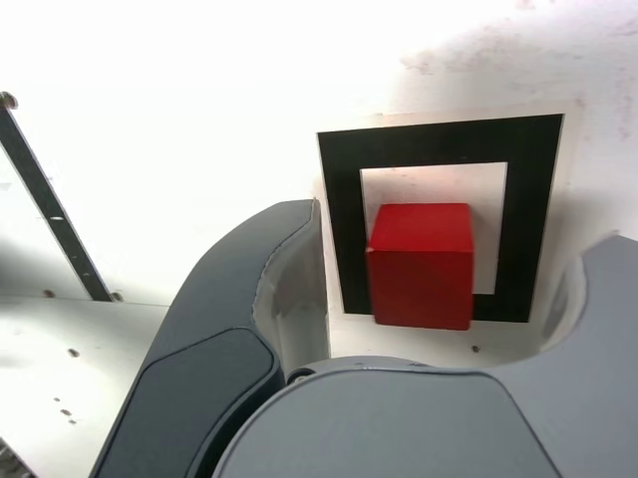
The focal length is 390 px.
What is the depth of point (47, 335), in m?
0.325
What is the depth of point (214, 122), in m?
0.184
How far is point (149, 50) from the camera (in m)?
0.174
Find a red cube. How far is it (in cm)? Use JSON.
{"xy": [420, 251], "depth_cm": 14.8}
